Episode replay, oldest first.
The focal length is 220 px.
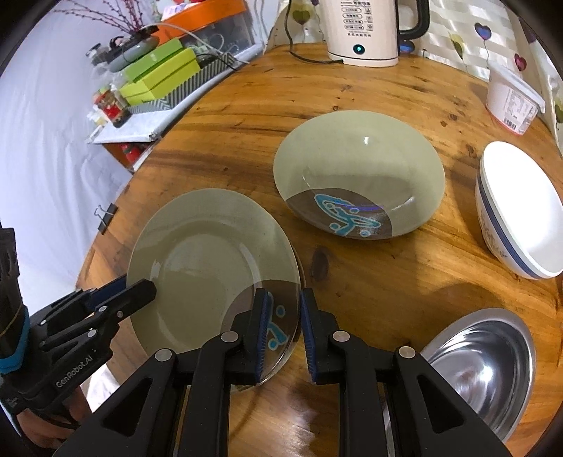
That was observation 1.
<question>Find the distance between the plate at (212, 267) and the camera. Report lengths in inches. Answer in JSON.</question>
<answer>{"answer_in": 6.1}</answer>
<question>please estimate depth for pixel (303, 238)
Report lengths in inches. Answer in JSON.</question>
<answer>{"answer_in": 6.6}</answer>
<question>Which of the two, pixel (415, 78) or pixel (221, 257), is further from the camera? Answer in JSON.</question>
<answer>{"answer": "pixel (415, 78)"}</answer>
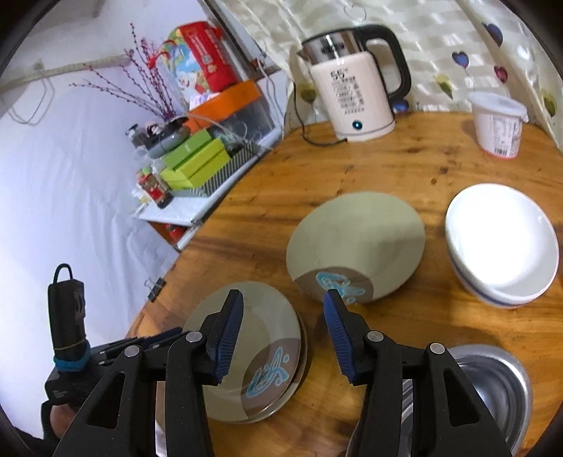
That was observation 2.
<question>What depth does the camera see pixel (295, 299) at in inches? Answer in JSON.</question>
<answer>{"answer_in": 8.7}</answer>
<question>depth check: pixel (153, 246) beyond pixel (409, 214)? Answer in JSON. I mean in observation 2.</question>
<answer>{"answer": true}</answer>
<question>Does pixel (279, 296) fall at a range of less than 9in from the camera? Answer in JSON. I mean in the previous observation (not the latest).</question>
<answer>{"answer": true}</answer>
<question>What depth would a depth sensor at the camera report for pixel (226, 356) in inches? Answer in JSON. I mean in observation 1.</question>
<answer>{"answer_in": 2.7}</answer>
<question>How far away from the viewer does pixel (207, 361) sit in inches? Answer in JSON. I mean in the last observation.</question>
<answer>{"answer_in": 2.6}</answer>
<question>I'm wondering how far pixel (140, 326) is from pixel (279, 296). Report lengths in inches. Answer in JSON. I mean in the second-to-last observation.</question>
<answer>{"answer_in": 4.8}</answer>
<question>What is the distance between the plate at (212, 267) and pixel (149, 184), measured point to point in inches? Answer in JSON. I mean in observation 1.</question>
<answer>{"answer_in": 7.7}</answer>
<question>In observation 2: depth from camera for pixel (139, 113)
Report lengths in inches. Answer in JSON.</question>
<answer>{"answer_in": 32.5}</answer>
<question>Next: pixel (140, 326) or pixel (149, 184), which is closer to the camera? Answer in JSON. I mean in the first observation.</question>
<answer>{"answer": "pixel (140, 326)"}</answer>
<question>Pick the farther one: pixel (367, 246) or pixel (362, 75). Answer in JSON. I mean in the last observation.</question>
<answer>{"answer": "pixel (362, 75)"}</answer>
